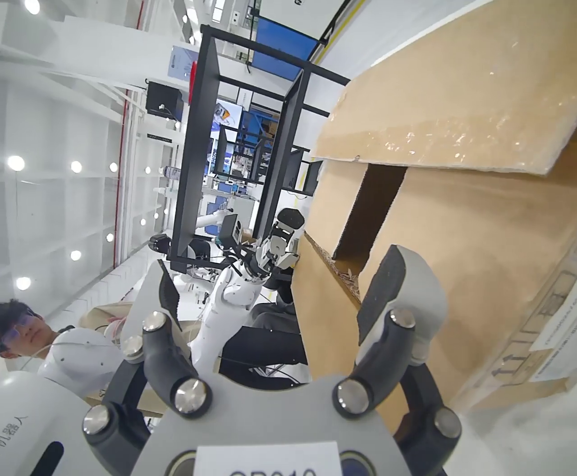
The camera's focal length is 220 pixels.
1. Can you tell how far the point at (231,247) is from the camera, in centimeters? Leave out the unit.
44.1
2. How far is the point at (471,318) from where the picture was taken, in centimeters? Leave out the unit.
11.0
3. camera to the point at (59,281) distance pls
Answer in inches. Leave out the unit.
146.6
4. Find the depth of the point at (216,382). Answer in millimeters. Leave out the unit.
62
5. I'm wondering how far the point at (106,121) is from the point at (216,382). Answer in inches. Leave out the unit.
232.9
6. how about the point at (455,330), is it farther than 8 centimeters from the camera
Yes.
